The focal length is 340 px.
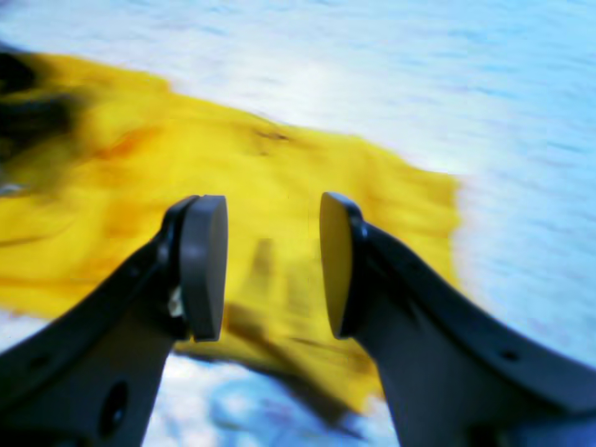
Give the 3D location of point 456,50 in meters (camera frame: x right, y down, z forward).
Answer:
(0.175, -0.193, 0.393)

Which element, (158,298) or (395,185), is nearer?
(158,298)

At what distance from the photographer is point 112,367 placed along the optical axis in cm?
6.2

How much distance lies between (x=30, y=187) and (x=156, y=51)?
0.181 meters

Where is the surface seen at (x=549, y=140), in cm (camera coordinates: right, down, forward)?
(26.3, -8.7, 37.8)

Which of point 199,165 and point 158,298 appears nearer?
point 158,298

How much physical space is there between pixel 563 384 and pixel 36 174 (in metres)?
0.353

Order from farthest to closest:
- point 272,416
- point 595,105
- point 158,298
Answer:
point 595,105
point 272,416
point 158,298

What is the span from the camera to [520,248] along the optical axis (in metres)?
0.336

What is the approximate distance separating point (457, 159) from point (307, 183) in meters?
0.156

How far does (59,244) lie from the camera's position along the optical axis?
0.867 feet

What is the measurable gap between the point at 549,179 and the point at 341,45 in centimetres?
25.5

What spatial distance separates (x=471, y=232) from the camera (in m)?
0.332

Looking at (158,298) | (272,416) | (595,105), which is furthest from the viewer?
(595,105)

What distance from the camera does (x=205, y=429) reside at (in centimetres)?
25.2

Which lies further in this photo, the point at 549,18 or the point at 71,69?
the point at 549,18

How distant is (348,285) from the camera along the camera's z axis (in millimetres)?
92

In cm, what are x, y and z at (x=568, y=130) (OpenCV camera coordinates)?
(28.9, -10.0, 38.6)

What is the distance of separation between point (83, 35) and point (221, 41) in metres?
0.142

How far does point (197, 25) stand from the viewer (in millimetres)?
356

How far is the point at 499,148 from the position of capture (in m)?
0.365

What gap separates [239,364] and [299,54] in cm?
30.9

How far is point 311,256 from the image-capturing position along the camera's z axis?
286mm
